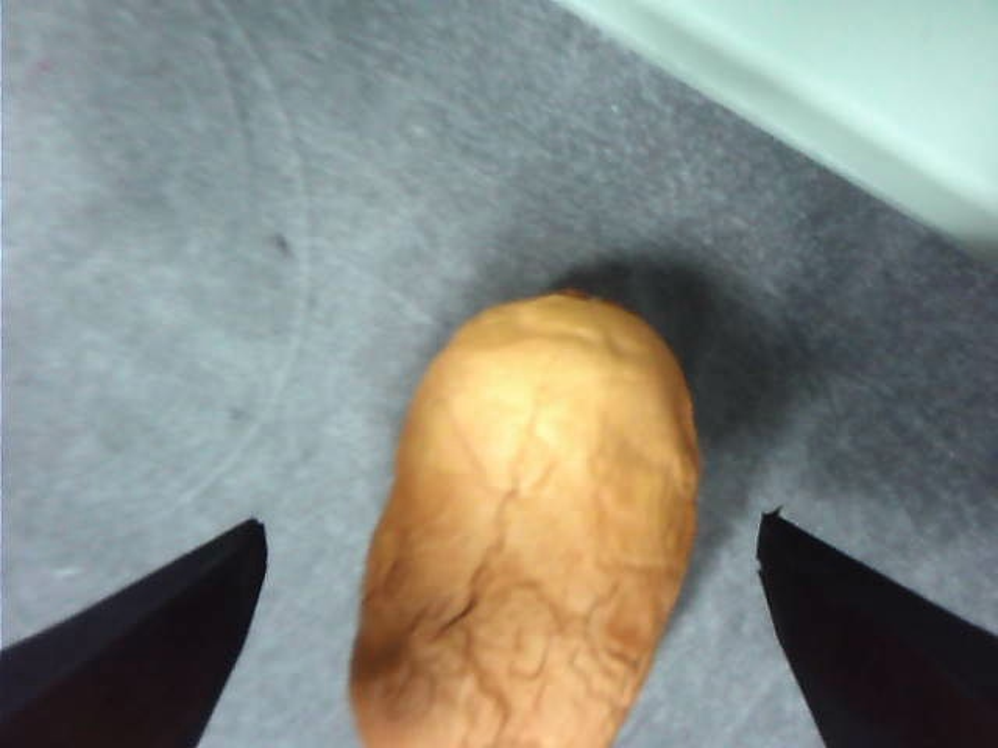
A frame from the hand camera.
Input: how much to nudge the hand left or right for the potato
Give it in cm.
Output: 0.2 cm to the right.
